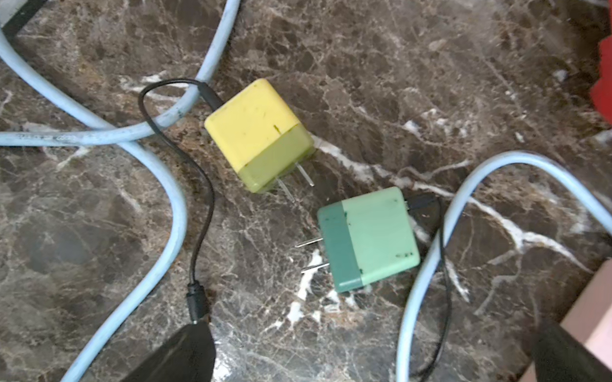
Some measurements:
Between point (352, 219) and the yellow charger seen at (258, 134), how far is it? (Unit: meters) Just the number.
0.065
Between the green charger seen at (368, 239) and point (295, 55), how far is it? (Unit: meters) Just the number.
0.117
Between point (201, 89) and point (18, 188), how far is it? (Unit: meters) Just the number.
0.118
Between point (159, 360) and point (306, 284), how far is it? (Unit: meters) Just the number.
0.114
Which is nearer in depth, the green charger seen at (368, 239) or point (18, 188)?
green charger seen at (368, 239)
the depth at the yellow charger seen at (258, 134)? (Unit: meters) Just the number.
0.181
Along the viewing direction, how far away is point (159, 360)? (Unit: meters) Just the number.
0.091
